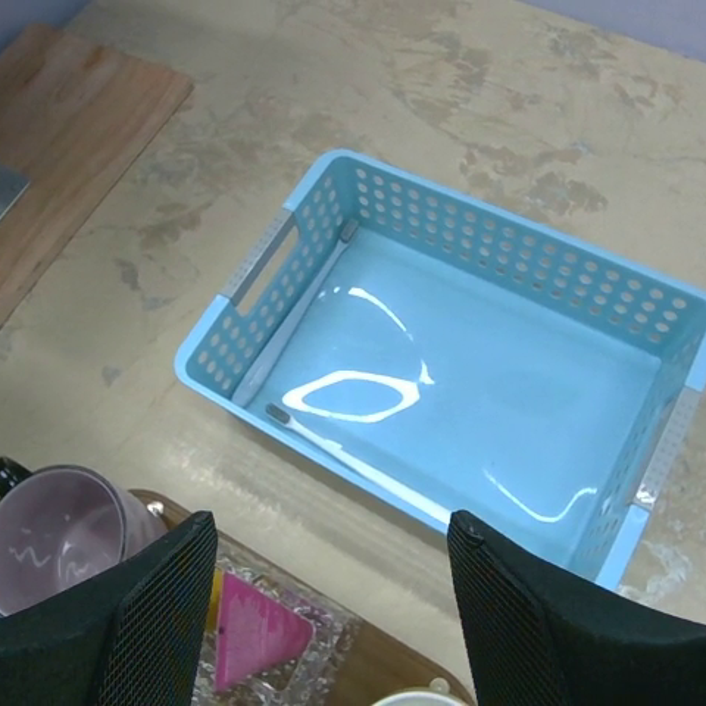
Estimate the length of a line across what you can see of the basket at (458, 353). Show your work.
Actual span ≈ 29.7 cm
Edge pixels: (236, 273), (676, 455)
Apparent span = √((676 - 236)² + (455 - 273)²) = 476 px
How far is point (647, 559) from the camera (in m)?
0.414
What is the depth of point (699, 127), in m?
0.543
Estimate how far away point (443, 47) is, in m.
0.616
